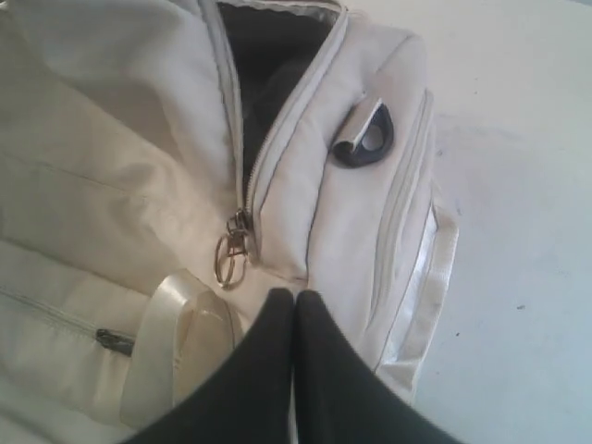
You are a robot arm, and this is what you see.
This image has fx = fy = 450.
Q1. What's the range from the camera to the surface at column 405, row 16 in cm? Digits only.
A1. 58.7

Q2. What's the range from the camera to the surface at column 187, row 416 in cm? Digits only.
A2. 6.4

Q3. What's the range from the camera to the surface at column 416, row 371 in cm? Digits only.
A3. 35.8

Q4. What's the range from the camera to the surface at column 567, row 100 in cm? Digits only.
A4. 50.5

